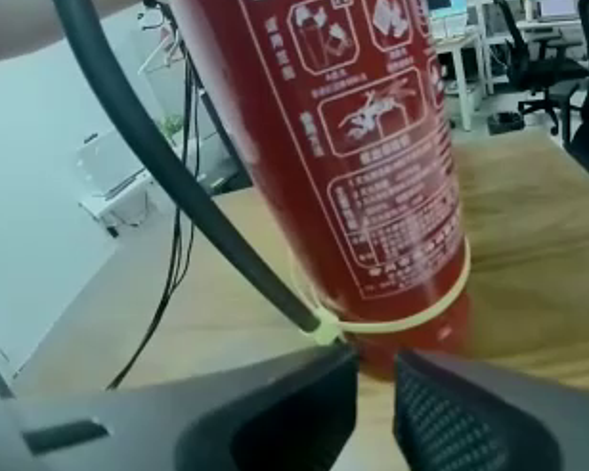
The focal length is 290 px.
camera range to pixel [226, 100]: 122 millimeters.
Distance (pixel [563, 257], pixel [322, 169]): 269 millimeters.
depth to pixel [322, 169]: 123 millimeters.
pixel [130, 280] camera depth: 581 millimeters.
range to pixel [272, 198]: 153 millimeters.
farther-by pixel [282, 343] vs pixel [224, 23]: 210 millimeters.
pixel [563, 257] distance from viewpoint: 208 millimeters.
